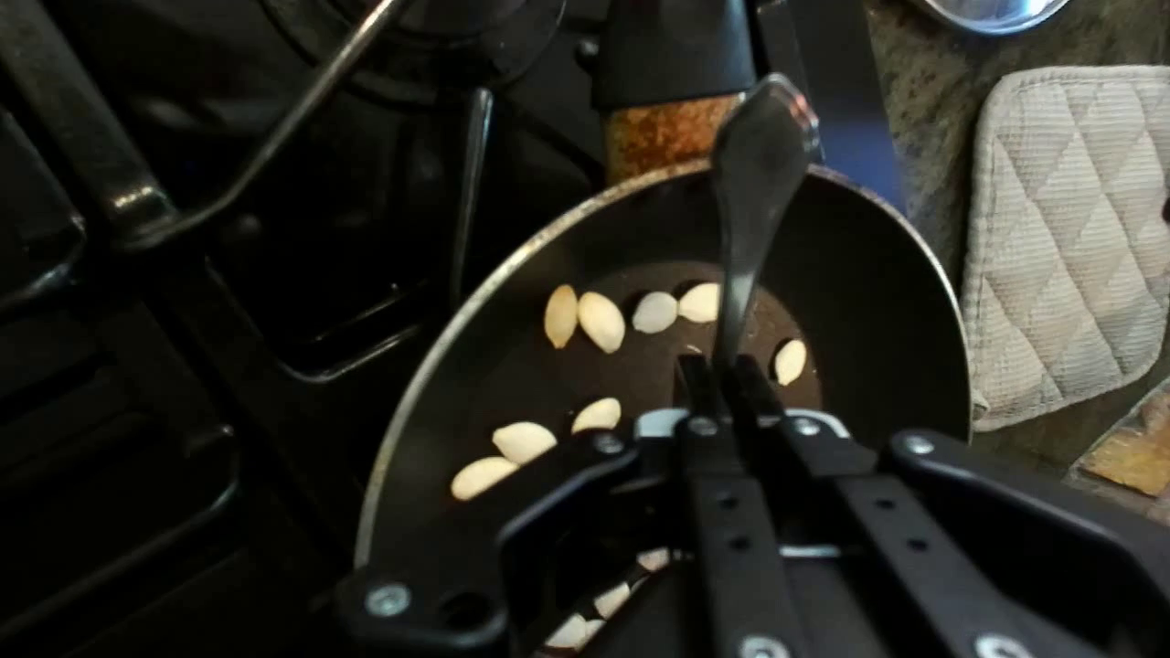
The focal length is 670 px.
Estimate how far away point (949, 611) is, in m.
0.07
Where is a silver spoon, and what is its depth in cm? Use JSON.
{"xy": [760, 173], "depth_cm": 13.8}
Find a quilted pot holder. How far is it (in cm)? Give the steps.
Position in the image: (1069, 247)
Edges: (1064, 67), (1064, 407)
Span in pixels = 407 - 67 = 340 px
Real span ~ 20.3 cm
Depth = focal length * real span / span in pixels = 670 * 20.3 / 340 = 40.0 cm
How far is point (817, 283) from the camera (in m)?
0.22
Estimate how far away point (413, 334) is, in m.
0.21
